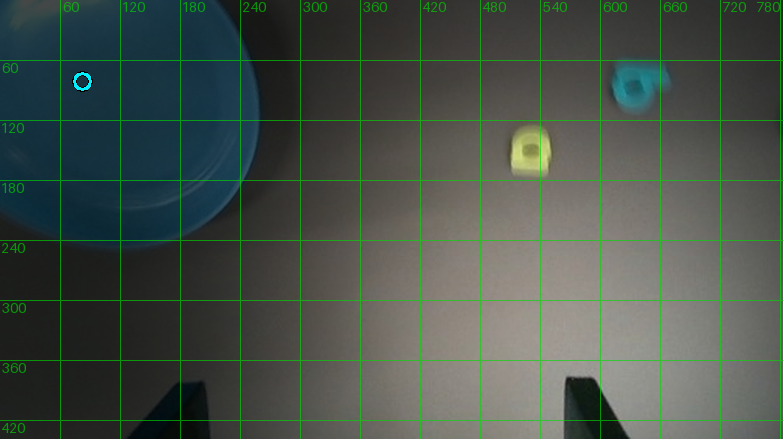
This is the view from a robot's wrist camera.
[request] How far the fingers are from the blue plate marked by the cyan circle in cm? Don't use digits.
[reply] Thirty centimetres.
